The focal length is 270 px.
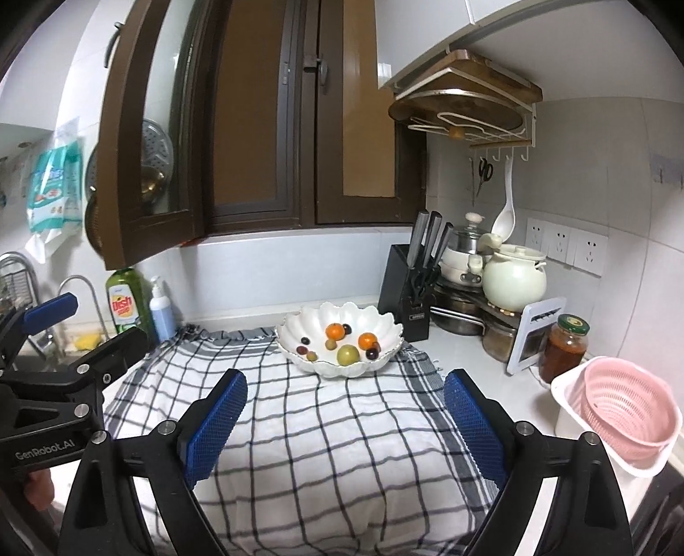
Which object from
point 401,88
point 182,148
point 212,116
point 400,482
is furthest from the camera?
point 212,116

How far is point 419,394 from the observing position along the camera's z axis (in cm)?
46.8

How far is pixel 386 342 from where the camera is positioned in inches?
24.05

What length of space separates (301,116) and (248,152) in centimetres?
19.9

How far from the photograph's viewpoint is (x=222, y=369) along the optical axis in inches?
21.13

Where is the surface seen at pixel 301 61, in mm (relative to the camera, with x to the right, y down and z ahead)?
(-120, -642, 607)

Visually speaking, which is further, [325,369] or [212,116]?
[212,116]

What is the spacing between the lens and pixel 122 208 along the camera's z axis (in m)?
0.329

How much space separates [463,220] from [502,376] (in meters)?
0.502

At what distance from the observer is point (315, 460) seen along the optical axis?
0.330 m

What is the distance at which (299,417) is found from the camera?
0.418 meters

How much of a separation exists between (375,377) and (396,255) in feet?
0.931

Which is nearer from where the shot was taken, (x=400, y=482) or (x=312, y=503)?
(x=312, y=503)

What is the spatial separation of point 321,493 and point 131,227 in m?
0.508

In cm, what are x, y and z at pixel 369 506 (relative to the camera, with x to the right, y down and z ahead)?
(3.4, 28.7, 25.1)

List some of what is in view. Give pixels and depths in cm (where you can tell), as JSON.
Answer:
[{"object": "pink basket", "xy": [624, 413]}, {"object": "checked cloth", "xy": [307, 431], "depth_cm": 38.6}, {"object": "green fruit", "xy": [347, 354], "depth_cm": 53.8}]

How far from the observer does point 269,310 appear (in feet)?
2.388

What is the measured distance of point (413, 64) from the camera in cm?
44.7
